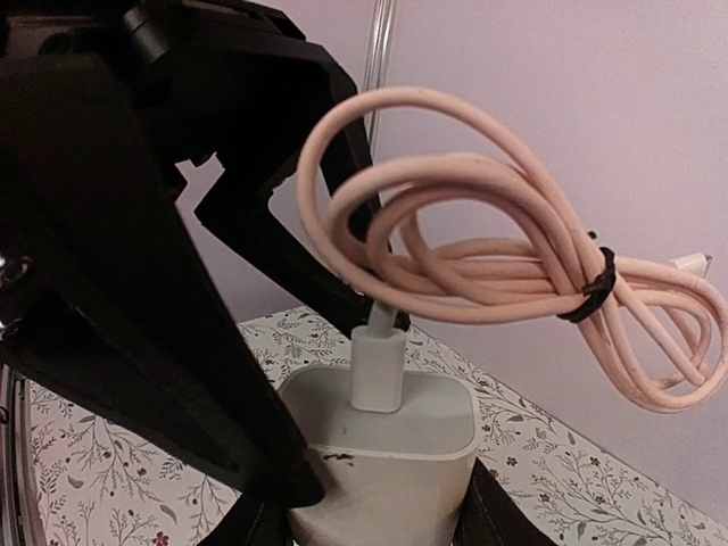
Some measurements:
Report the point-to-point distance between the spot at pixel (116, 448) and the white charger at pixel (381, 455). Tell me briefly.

About 49.4 centimetres, straight-line.

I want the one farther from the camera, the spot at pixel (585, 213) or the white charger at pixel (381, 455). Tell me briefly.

The spot at pixel (585, 213).

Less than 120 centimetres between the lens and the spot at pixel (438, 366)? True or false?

true

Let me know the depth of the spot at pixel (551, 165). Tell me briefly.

51.0 centimetres from the camera.

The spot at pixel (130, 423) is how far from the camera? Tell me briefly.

I'd say 6.3 centimetres.

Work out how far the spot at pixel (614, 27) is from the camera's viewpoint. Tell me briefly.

Its depth is about 37.9 centimetres.

